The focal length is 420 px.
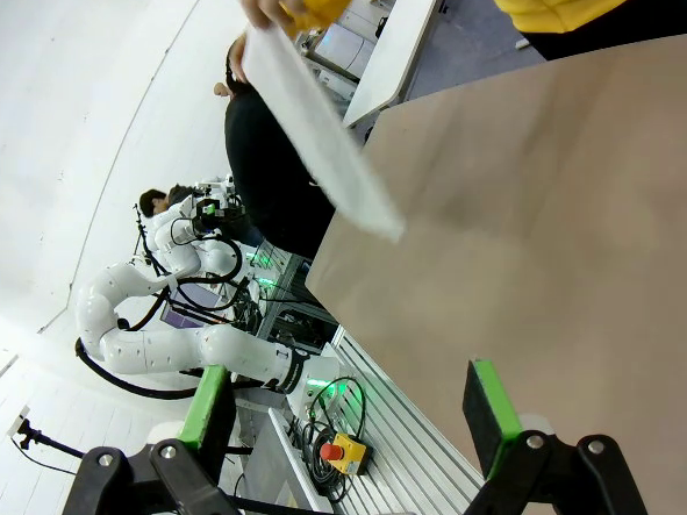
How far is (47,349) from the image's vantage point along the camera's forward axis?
353.9 cm

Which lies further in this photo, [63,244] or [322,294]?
[63,244]

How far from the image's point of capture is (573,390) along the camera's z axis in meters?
0.38

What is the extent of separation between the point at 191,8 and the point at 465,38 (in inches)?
136.12

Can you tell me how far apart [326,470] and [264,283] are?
1333 millimetres

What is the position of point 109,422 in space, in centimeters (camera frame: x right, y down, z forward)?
(-196.7, 139.7, 300.0)

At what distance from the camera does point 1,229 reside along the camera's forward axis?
3.96 m

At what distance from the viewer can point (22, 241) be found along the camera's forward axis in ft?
13.55

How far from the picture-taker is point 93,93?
416.5cm

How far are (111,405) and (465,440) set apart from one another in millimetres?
3743

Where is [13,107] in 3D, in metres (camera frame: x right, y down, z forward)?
(-3.968, -1.811, 3.740)

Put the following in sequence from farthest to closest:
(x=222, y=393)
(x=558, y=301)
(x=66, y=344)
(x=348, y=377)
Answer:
(x=66, y=344) → (x=348, y=377) → (x=558, y=301) → (x=222, y=393)

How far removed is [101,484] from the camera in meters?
0.07

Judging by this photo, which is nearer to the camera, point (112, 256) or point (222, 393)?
point (222, 393)

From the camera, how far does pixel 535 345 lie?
17.78 inches

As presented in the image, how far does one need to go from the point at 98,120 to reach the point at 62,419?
11.184ft

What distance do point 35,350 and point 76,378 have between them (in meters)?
0.60

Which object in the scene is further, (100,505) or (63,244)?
(63,244)

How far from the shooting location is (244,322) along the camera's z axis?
243.2cm

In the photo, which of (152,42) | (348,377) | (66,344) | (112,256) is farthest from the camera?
(112,256)

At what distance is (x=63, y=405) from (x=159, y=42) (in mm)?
4132

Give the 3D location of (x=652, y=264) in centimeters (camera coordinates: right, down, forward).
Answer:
(31.0, 0.7, 34.4)

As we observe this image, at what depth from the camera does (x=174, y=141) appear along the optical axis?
4.80 meters
